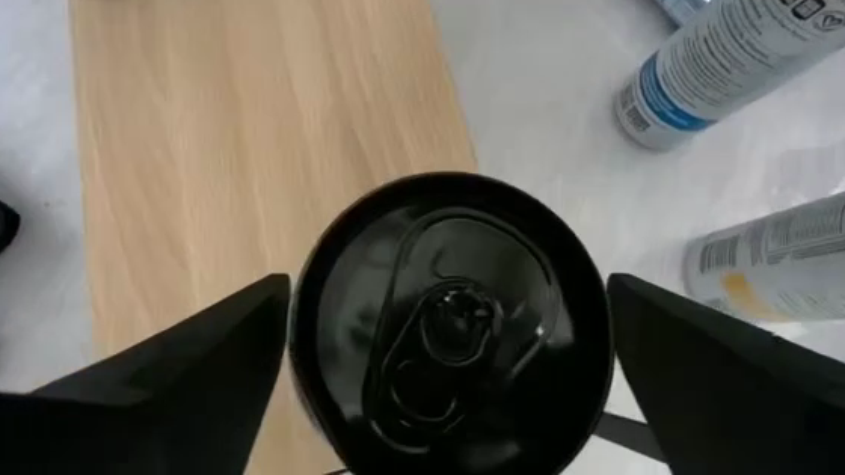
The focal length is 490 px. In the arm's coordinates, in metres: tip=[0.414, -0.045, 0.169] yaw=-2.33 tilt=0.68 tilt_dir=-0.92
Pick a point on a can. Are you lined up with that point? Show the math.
Can: at (794, 9)
Going straight down, the gripper lands at: (443, 293)
Offset right in the image ≈ 0.160 m
Offset up in the image ≈ 0.124 m
Image right, in the arm's axes = (cos(yaw), sin(yaw)) = (cos(-2.33), sin(-2.33)) = (-0.688, -0.725)
Image up, in the arm's axes = (-sin(yaw), cos(yaw)) = (0.725, -0.688)
Move = offset right · image right + offset up · image up = 0.160 · (-0.688, -0.725) + 0.124 · (0.725, -0.688) = (-0.020, -0.201) m
Goal = tip + move = (0.414, -0.045) + (-0.020, -0.201) = (0.394, -0.246) m
Distance to move = √((-0.020)² + (-0.201)²) = 0.202 m
Lined up (within 0.02 m)? 0.202 ≥ 0.02, so no
